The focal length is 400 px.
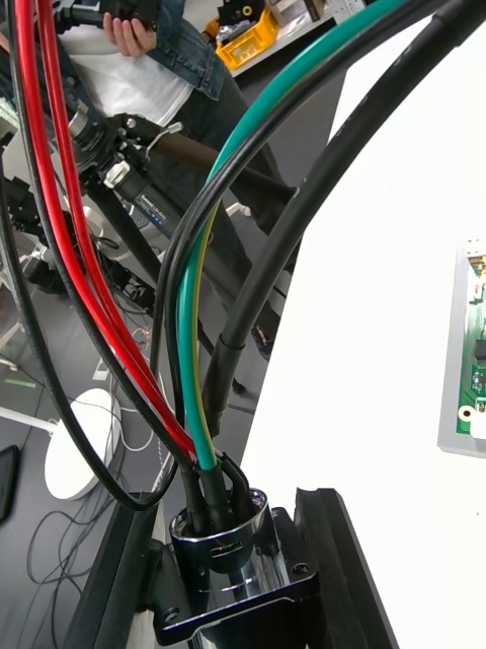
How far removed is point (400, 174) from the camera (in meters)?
0.564

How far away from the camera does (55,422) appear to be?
2.455m

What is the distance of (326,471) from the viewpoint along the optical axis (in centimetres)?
43.3

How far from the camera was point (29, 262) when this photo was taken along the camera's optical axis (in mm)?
3501

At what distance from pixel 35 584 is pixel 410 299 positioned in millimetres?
2243

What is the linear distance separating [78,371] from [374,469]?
2.542 m

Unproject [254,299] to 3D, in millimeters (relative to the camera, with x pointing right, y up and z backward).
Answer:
(3, 5, -86)

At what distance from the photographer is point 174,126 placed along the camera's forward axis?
764 mm

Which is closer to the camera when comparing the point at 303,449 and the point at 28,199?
the point at 303,449

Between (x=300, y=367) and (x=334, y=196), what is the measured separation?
292 millimetres

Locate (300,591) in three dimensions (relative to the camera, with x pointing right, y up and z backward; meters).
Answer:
(0.013, -0.056, -0.082)

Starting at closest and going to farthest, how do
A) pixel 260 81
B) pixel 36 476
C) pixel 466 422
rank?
1. pixel 466 422
2. pixel 36 476
3. pixel 260 81

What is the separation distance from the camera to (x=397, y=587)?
34.4 centimetres

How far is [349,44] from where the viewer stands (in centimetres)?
6.8

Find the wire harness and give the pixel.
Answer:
(252, 293)

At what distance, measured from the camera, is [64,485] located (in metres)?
2.062

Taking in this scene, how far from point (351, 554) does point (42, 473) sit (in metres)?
2.640

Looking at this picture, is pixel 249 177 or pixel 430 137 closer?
pixel 430 137
